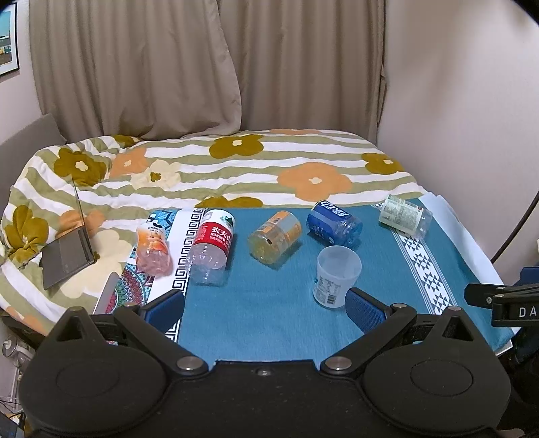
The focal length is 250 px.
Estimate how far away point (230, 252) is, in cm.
43.3
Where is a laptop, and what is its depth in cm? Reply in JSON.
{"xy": [68, 254], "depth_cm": 65.2}
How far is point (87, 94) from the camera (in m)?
1.065
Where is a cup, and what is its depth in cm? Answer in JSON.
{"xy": [337, 263], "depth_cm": 34.2}
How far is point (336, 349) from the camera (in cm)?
29.8
